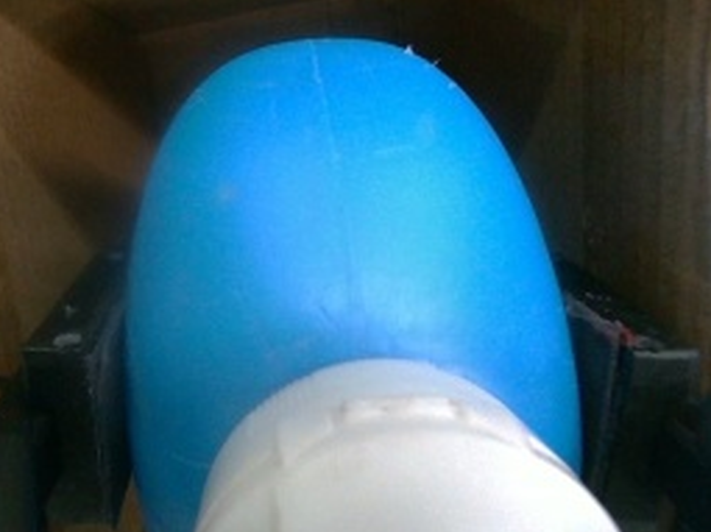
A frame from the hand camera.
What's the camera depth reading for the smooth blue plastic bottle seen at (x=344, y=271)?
0.070 metres
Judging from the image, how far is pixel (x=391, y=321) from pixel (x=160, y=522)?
0.041 metres
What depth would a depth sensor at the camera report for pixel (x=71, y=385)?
0.069 metres
